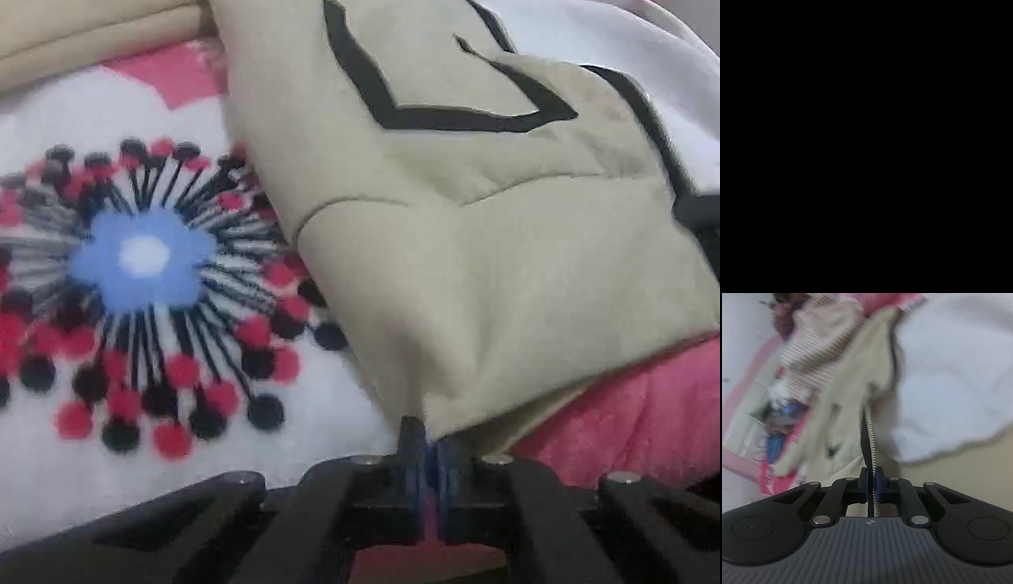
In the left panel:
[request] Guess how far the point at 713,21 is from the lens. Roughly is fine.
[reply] 58 in from the camera.
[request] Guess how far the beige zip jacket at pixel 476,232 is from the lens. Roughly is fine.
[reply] 8 in from the camera.
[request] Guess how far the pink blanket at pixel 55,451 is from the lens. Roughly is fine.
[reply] 5 in from the camera.
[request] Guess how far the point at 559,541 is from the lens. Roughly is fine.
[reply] 3 in from the camera.
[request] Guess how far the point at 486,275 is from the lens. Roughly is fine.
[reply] 8 in from the camera.
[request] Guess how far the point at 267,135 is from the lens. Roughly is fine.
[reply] 8 in from the camera.
